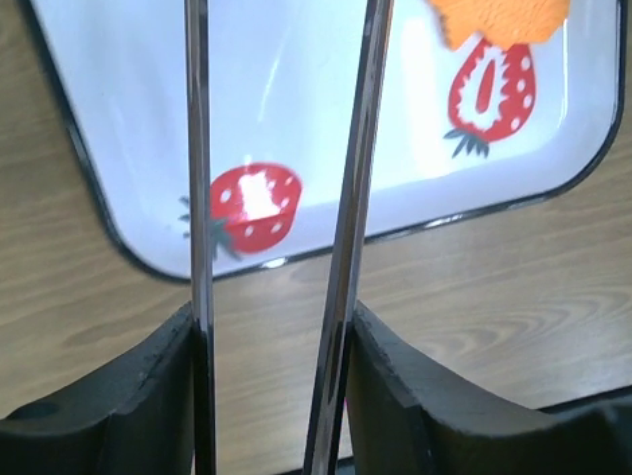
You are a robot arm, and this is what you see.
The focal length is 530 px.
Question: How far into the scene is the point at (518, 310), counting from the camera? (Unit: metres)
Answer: About 0.331 m.

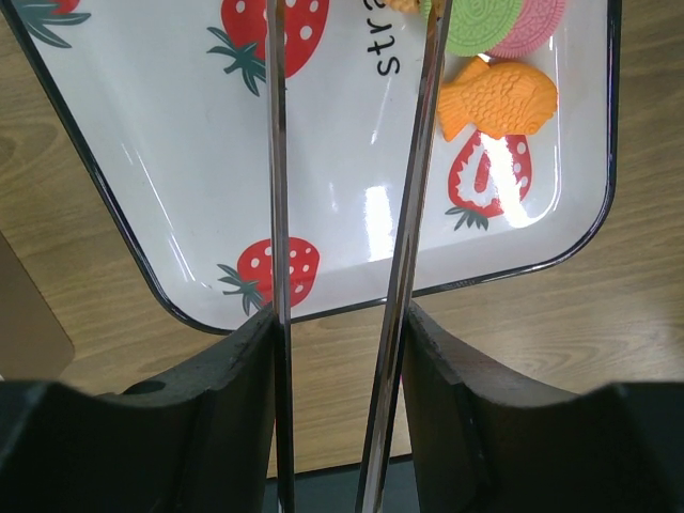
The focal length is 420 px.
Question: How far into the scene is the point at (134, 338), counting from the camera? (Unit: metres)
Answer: About 0.284 m.

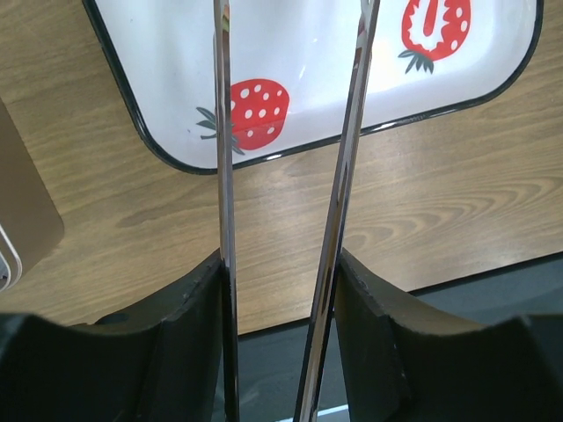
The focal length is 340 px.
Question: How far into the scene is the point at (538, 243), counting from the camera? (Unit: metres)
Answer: About 0.309 m.

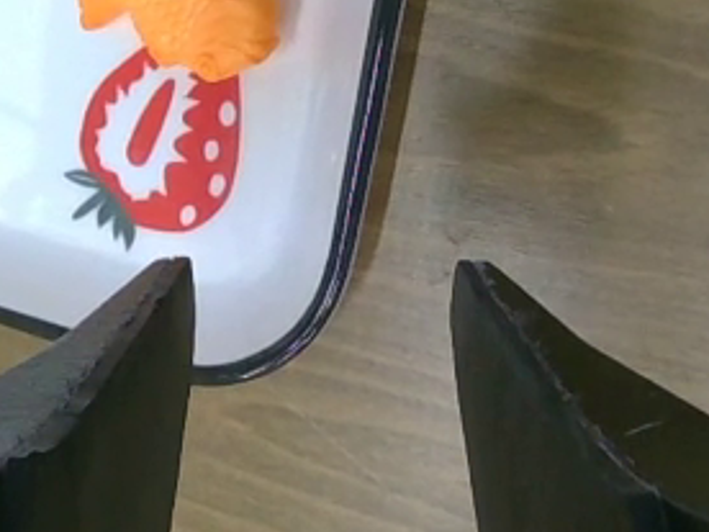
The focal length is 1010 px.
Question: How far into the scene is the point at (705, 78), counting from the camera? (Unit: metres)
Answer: About 0.223 m.

